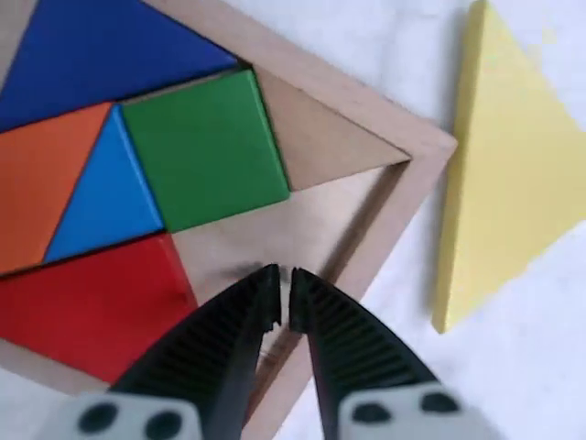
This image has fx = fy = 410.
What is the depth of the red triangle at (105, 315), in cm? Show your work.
True span ≈ 5.6 cm
Endpoints: (12, 342), (191, 292)
Apparent span = √((191 - 12)² + (342 - 292)²) = 186 px
Depth = focal length · true span / apparent span = 410 · 5.6 / 186 = 12.3 cm
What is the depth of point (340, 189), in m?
0.124
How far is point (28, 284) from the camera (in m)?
0.120
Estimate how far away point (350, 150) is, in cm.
11.8
